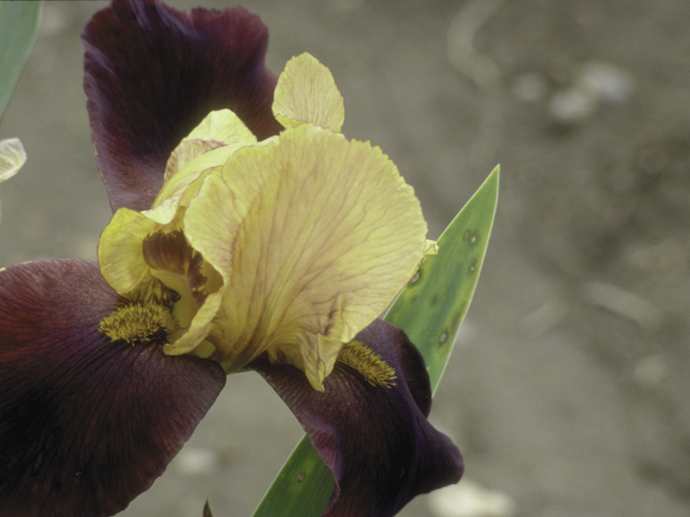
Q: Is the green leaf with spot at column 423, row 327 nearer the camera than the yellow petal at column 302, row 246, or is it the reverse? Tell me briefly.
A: That would be the yellow petal.
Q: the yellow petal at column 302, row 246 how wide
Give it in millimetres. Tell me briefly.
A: Somewhere near 50 mm.
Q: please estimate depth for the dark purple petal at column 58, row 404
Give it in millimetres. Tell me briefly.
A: Around 230 mm.
